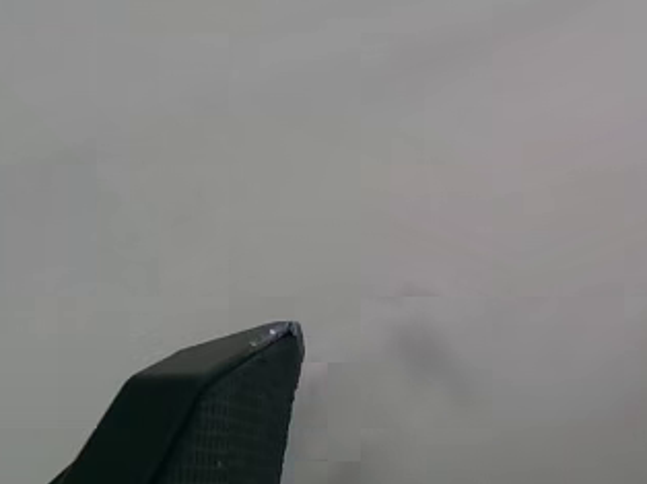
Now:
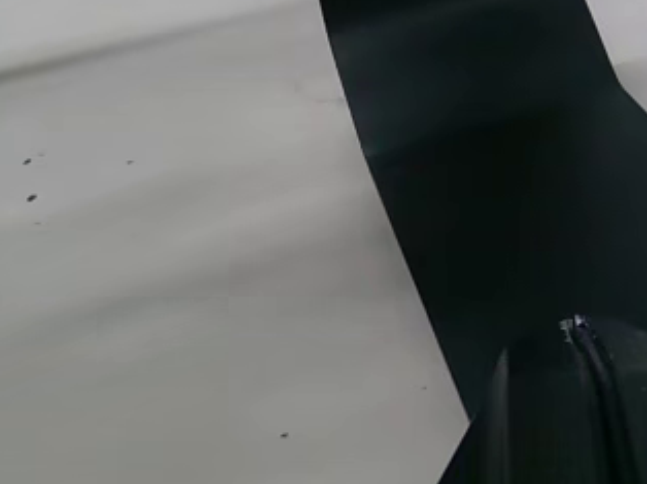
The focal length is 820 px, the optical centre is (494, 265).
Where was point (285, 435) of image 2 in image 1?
out of view
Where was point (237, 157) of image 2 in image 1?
out of view
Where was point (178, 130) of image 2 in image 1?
out of view
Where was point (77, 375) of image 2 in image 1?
out of view
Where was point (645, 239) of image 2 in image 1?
out of view
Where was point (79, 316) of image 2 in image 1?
out of view
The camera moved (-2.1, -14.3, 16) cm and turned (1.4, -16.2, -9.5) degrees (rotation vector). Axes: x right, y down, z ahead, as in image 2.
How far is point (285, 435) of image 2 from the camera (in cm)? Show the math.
Match in image 1: out of view, so can't triangulate
Estimated depth ≈ 11.6 cm
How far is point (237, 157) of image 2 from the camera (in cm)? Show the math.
Match in image 1: out of view, so can't triangulate
Estimated depth ≈ 16.5 cm
